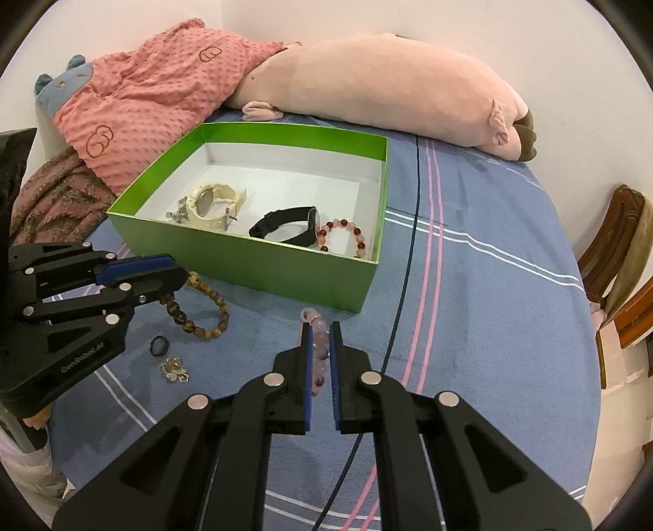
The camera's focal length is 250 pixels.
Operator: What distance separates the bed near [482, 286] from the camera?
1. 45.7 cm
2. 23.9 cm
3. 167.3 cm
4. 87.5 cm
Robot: 2
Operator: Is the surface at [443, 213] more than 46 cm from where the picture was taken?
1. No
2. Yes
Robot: 1
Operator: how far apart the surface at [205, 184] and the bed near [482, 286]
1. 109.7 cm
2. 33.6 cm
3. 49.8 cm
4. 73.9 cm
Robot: 2
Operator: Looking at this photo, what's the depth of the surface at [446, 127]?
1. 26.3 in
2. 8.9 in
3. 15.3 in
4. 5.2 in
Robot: 3
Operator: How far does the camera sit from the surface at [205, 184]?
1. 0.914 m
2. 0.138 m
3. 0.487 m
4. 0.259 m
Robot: 4
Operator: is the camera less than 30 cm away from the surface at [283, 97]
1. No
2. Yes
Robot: 1
